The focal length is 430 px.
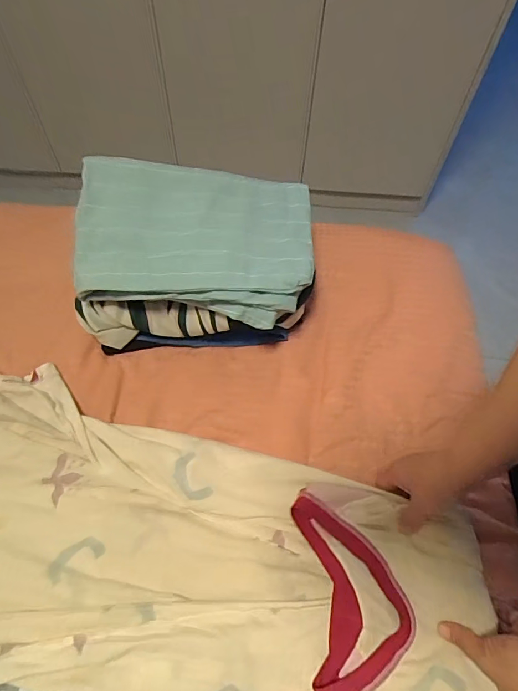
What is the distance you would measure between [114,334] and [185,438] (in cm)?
18.1

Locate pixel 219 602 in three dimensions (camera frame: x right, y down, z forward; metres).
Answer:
(-0.042, 0.271, 0.462)

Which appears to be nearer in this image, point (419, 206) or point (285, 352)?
point (285, 352)

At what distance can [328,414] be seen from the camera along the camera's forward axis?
0.588m

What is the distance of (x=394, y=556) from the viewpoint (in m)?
0.474

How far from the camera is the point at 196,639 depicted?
0.436 metres

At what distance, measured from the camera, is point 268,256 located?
575 millimetres

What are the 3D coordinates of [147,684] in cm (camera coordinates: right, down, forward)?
(-10.6, 32.0, 41.4)

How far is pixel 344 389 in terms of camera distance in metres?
0.605

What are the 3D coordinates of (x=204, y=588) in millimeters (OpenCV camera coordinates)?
(-60, 262, 471)

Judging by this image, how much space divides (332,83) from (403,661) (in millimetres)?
1147

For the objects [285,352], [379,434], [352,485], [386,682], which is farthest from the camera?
[285,352]

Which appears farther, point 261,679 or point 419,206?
point 419,206

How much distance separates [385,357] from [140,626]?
44.8 centimetres

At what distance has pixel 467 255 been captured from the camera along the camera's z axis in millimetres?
1595

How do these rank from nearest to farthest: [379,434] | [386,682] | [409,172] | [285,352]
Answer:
[386,682] → [379,434] → [285,352] → [409,172]

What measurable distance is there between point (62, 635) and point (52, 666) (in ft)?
0.083

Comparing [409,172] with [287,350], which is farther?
[409,172]

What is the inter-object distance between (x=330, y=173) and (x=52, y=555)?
132.5cm

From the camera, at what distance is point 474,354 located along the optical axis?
0.663 m

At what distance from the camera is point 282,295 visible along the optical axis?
0.549 m

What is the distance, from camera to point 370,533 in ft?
1.595

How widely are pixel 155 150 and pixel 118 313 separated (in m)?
1.169
